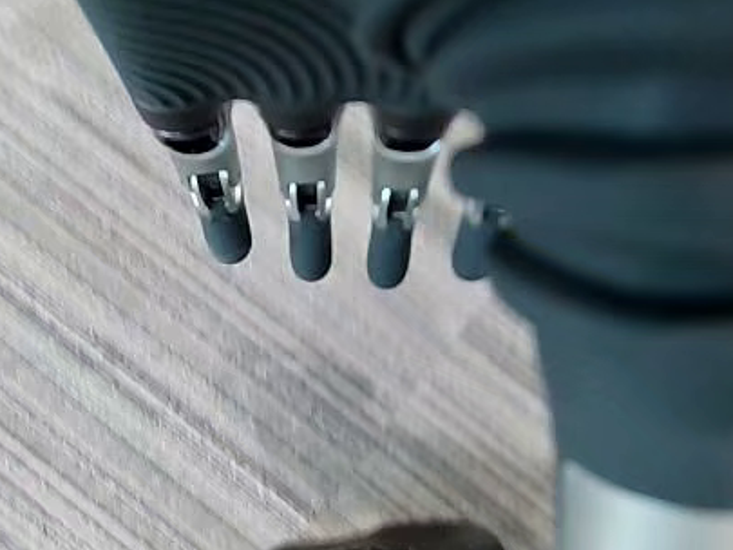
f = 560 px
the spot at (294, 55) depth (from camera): 8.5cm
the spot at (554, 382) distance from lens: 7.1cm
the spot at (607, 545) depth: 7.6cm
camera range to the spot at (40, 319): 51.0cm
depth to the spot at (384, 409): 49.4cm
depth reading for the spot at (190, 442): 48.2cm
